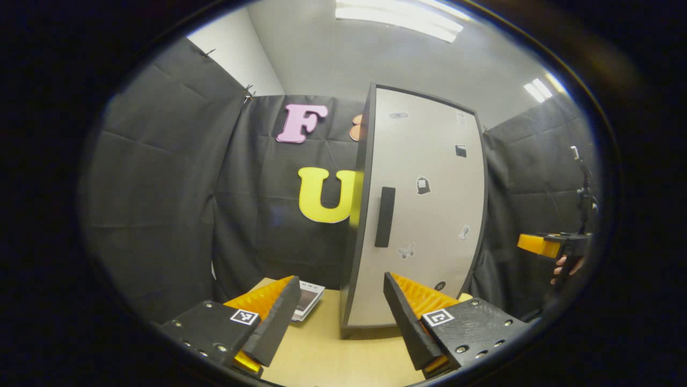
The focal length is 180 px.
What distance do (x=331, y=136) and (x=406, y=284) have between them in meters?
1.048

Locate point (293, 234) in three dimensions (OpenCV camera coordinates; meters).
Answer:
(-0.284, 0.262, 0.956)

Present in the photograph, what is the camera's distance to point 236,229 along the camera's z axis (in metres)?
0.905

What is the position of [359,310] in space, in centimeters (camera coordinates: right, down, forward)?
(5.4, 40.1, 41.3)

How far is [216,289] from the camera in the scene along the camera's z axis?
0.772m

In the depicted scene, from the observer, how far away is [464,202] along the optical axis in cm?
43.5

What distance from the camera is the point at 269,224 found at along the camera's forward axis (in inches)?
37.60

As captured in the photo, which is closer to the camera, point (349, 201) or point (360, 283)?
point (360, 283)

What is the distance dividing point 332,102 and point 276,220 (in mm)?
986

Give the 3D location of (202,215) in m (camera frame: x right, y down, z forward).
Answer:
(-0.815, 0.136, 0.755)

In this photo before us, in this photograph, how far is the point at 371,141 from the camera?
1.409ft

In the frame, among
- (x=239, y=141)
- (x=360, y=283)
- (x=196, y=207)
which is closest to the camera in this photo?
(x=360, y=283)

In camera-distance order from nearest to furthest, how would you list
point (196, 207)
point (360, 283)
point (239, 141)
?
point (360, 283) < point (196, 207) < point (239, 141)

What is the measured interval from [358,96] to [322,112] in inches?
13.60

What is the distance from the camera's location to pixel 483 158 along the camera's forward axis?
0.439 meters

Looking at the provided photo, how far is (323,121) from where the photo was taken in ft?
3.427

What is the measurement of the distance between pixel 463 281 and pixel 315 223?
0.811 metres

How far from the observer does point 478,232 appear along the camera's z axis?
42.3 cm

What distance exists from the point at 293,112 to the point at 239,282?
136.7 centimetres

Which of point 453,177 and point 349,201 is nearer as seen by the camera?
point 453,177

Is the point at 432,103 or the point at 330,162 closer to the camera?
the point at 432,103

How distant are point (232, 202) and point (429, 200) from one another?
3.352ft

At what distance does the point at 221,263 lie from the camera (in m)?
0.840
